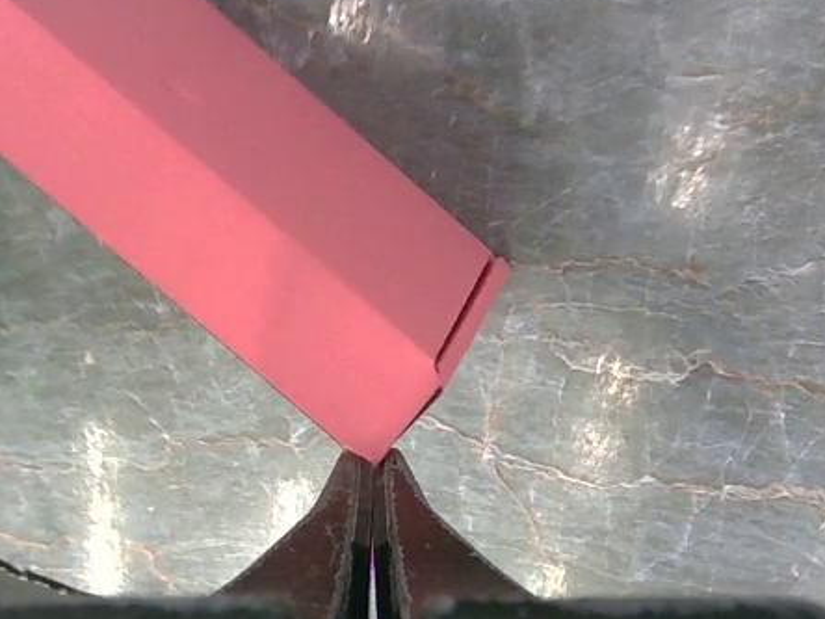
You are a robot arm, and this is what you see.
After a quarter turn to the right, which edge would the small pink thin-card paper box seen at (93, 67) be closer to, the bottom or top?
top

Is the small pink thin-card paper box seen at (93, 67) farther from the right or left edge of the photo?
right

